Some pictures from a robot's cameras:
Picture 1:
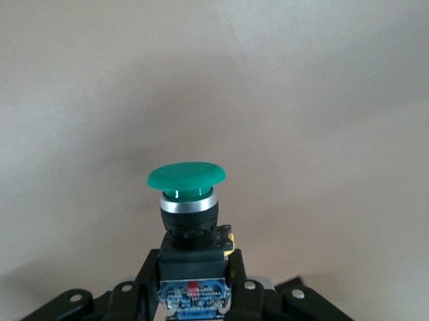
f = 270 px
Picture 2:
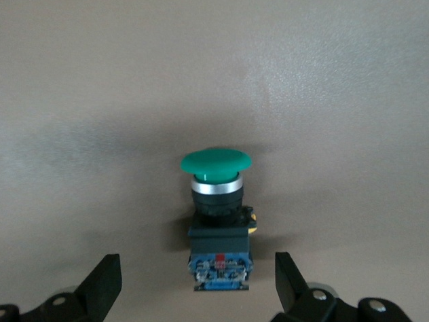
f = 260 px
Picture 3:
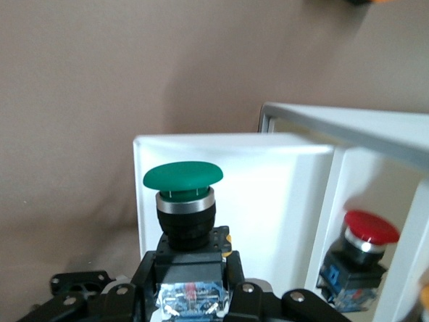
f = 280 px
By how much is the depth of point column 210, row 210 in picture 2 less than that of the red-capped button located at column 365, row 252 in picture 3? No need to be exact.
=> 87 mm.
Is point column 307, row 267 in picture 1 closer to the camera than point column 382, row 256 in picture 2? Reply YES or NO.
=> NO.
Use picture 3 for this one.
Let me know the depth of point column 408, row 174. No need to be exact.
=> 210 mm.
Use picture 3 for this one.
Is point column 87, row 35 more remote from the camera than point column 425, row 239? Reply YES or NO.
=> YES.
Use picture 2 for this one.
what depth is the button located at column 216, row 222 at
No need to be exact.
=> 146 mm.
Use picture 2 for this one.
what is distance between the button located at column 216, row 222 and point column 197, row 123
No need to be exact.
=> 59 mm.
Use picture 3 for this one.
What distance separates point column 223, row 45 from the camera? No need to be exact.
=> 305 mm.
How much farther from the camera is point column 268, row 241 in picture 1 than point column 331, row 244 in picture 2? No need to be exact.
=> 205 mm.
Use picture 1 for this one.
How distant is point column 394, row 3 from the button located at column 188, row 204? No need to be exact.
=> 286 mm.
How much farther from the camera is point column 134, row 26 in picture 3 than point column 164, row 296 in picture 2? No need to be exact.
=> 96 mm.
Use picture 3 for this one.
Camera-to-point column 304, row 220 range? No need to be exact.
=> 269 mm.
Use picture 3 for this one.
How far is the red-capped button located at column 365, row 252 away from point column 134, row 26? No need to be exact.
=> 298 mm.
